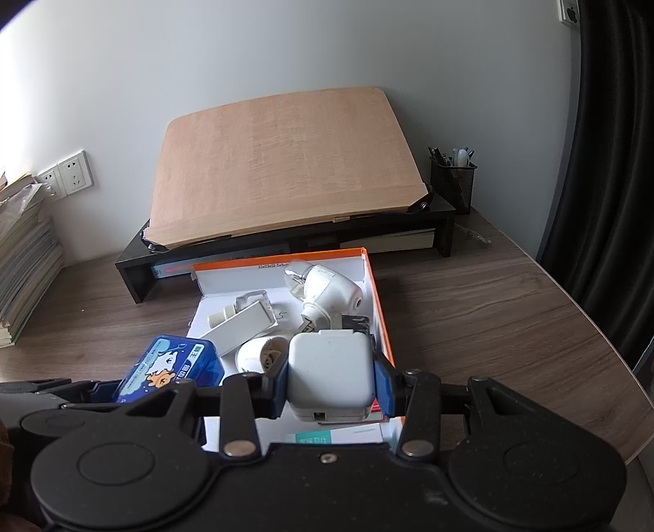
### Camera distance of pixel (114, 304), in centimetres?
41.1 centimetres

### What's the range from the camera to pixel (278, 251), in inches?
17.9 inches

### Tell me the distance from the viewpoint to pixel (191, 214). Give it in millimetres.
377 millimetres

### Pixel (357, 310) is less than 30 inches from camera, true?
yes

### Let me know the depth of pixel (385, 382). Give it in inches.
4.1 inches

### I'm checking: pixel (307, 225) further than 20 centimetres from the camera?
yes

